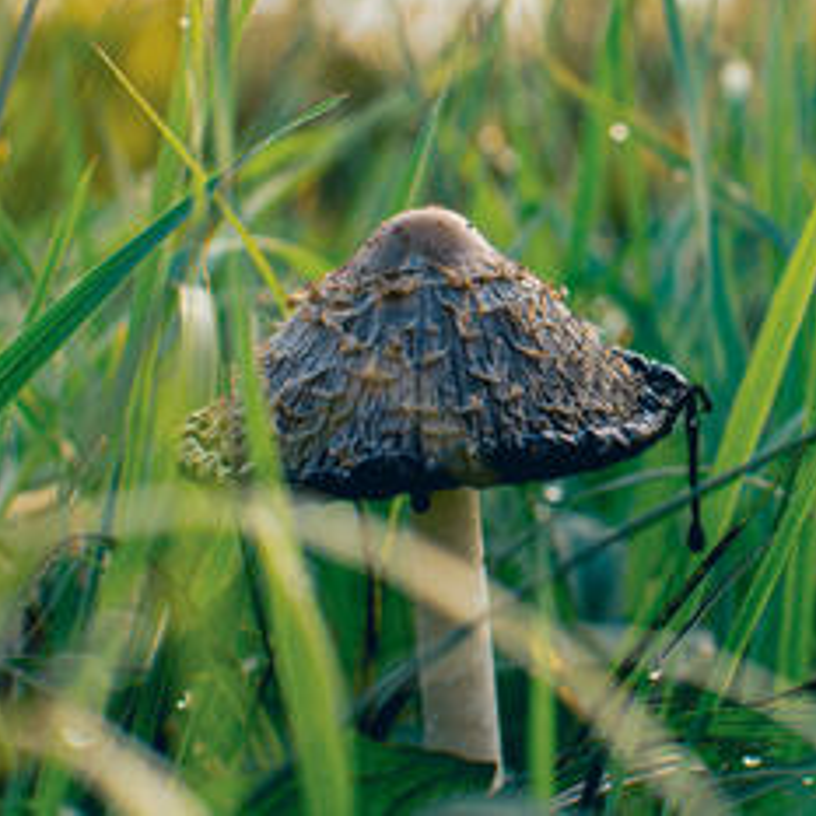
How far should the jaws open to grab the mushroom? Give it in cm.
6.2
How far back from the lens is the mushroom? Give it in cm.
22.4
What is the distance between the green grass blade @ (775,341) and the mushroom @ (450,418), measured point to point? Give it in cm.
5.0
